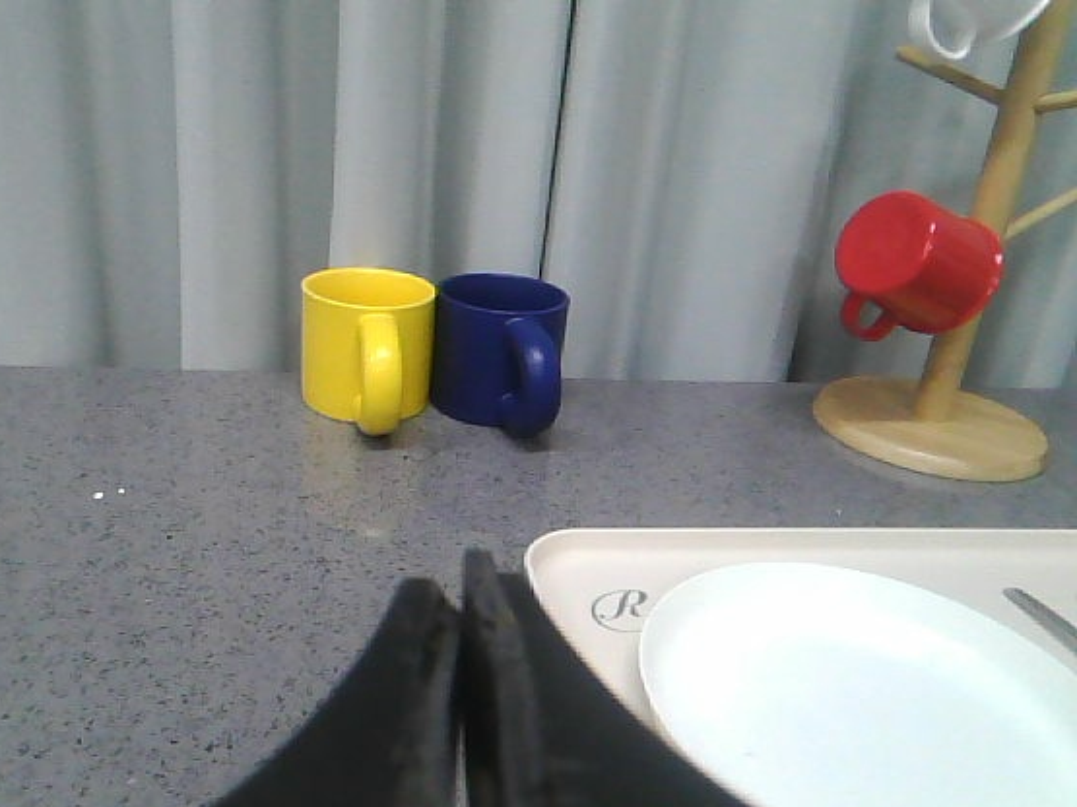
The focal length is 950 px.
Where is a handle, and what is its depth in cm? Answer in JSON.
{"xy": [526, 408], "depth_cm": 58.2}
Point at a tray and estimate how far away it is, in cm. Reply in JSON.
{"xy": [596, 581], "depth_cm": 46.9}
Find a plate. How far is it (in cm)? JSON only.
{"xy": [868, 709], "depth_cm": 39.4}
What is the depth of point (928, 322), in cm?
58.8
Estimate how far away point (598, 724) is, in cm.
8.1
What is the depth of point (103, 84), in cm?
62.5
